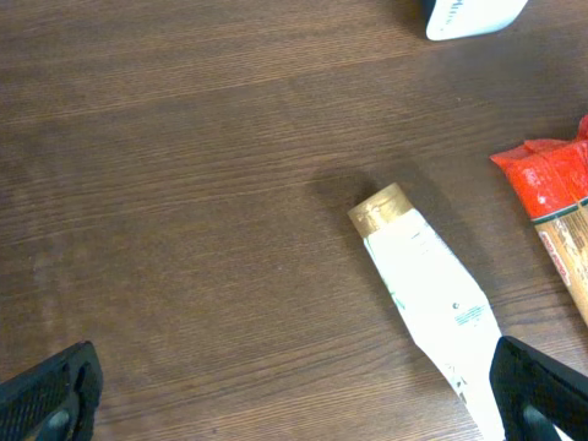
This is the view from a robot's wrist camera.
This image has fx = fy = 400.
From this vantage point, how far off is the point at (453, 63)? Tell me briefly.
The estimated depth of the point at (453, 63) from the camera is 38.3 cm.
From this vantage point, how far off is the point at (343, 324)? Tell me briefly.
The estimated depth of the point at (343, 324) from the camera is 33.9 cm.
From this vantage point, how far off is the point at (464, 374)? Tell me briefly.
The estimated depth of the point at (464, 374) from the camera is 30.6 cm.
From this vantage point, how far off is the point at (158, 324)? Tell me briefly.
The estimated depth of the point at (158, 324) from the camera is 33.7 cm.
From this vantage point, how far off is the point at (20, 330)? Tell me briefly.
The estimated depth of the point at (20, 330) from the camera is 33.5 cm.
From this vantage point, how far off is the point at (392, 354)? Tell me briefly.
The estimated depth of the point at (392, 354) from the camera is 33.5 cm.
